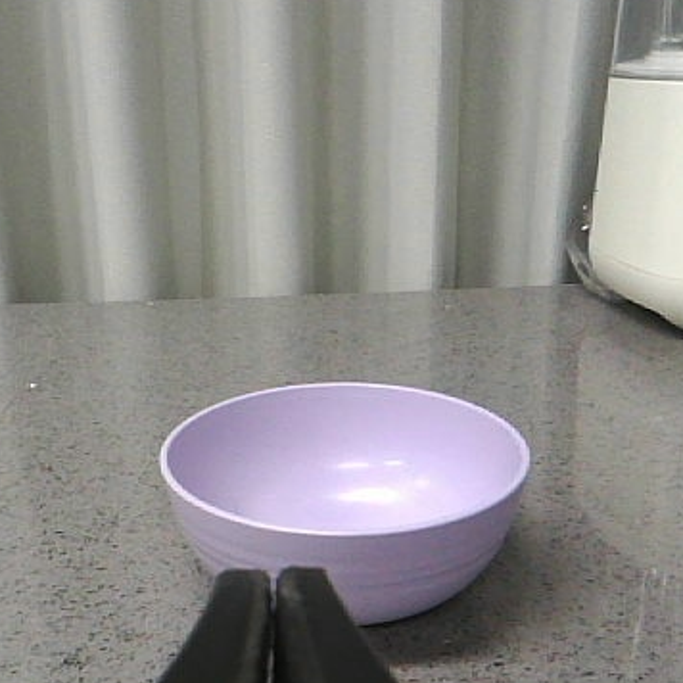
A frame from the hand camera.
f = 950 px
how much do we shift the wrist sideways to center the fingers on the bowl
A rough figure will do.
The lateral move that lines the hand up with the bowl is 5 centimeters right.

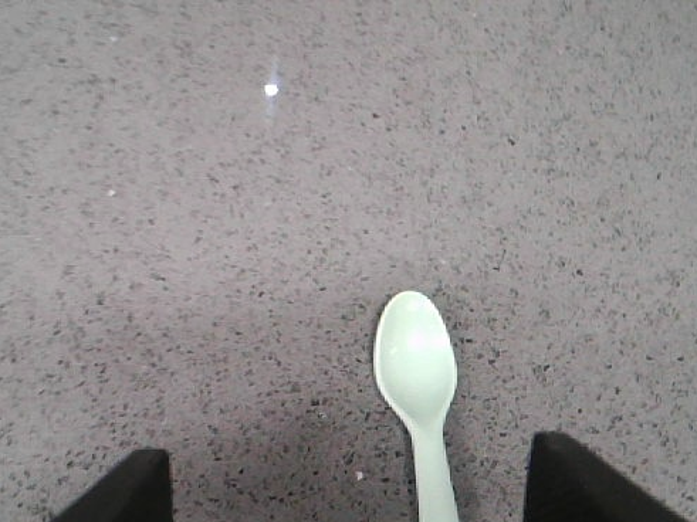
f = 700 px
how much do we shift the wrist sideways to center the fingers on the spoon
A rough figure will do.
The lateral move that lines the hand up with the spoon is 3 centimeters right.

